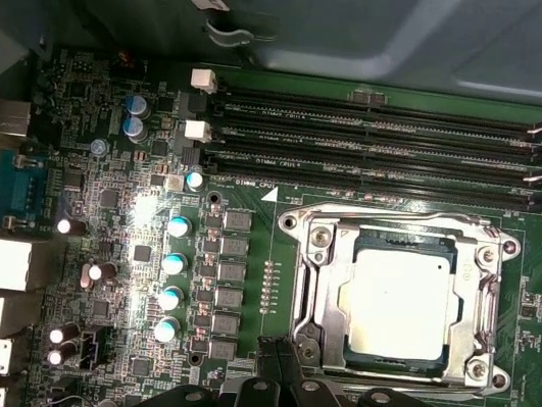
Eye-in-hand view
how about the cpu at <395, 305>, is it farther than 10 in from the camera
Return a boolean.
false
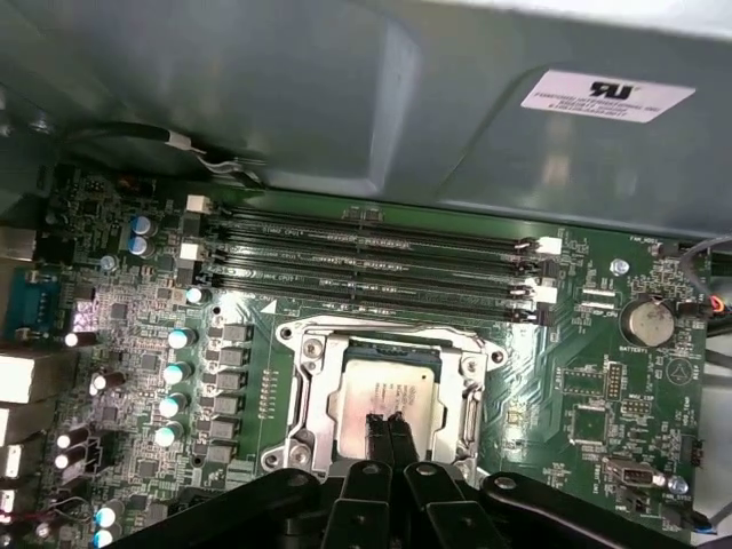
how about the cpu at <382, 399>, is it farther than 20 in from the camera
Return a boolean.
false
